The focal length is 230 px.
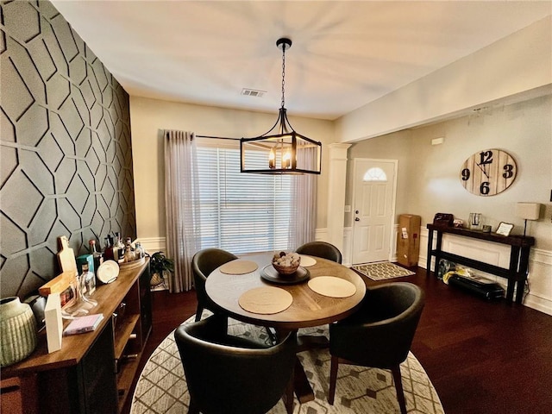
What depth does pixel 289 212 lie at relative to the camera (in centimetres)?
388

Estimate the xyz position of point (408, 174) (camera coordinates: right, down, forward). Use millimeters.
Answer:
(2737, -669, 4691)

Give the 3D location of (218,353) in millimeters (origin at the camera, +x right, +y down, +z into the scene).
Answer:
(-268, 683, 1061)

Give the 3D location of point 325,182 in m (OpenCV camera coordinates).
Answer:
(0.89, -0.44, 4.08)

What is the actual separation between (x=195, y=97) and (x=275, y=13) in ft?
6.05

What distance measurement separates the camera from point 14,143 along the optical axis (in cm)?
118

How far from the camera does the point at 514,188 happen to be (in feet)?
10.2

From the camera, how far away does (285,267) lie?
1.83 meters

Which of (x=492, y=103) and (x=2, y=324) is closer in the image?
(x=2, y=324)

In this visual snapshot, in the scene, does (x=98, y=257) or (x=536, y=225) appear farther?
(x=536, y=225)

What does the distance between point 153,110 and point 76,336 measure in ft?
9.43

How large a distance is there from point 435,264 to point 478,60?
3.32 meters

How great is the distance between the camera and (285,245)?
12.9 ft

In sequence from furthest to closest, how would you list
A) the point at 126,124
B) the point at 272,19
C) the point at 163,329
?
the point at 126,124 → the point at 163,329 → the point at 272,19

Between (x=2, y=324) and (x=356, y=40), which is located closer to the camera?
(x=2, y=324)

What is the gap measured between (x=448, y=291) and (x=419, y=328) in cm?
137

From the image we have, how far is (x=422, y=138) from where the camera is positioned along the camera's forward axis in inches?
174

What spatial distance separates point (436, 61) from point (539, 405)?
9.24ft

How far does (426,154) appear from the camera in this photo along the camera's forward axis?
4.36 m

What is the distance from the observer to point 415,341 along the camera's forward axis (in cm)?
228

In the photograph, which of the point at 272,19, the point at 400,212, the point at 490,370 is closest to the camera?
the point at 272,19

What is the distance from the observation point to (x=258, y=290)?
1685mm

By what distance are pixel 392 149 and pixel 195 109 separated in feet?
12.2
